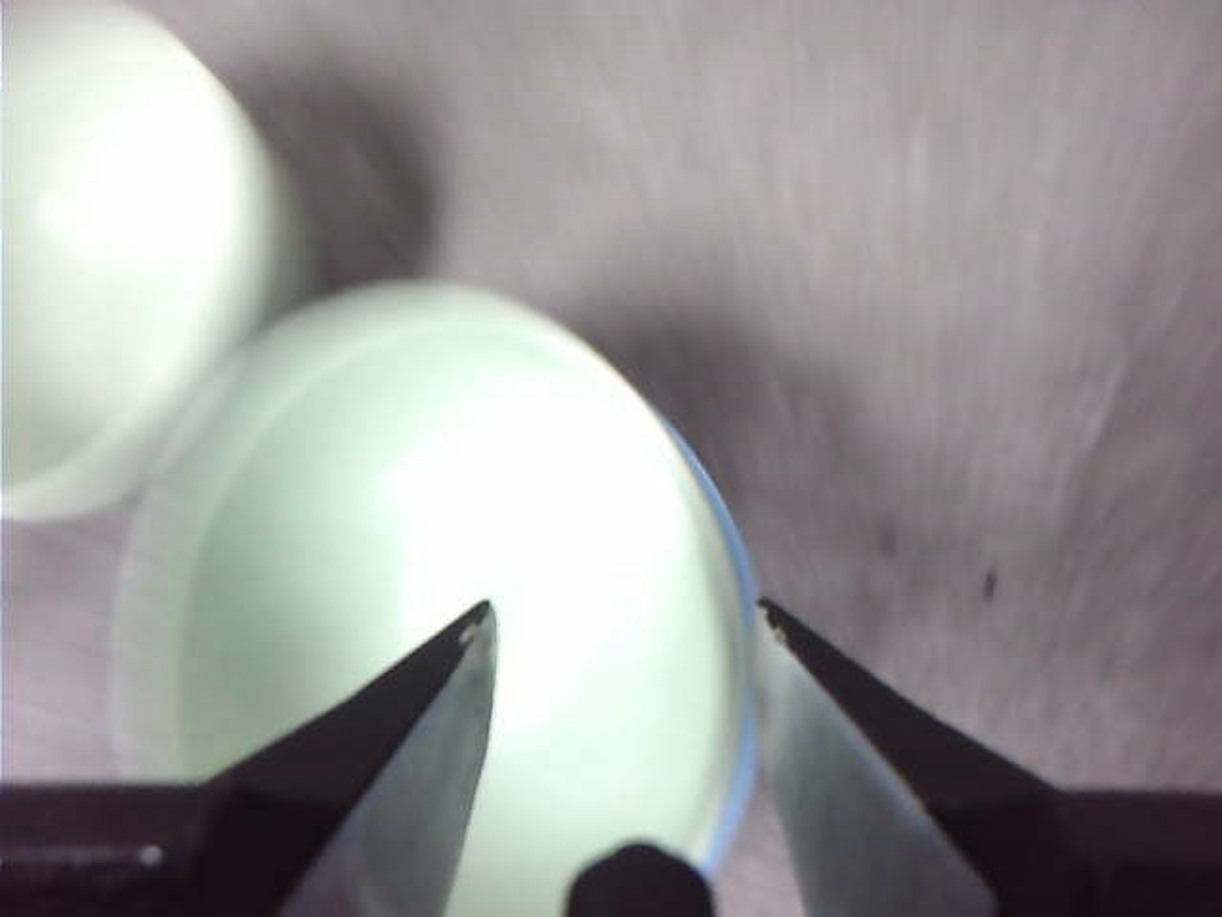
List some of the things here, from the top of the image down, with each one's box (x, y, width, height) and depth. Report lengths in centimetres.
1. light green cup: [2, 0, 309, 520]; 28.2 cm
2. light green cup: [115, 283, 639, 634]; 20.9 cm

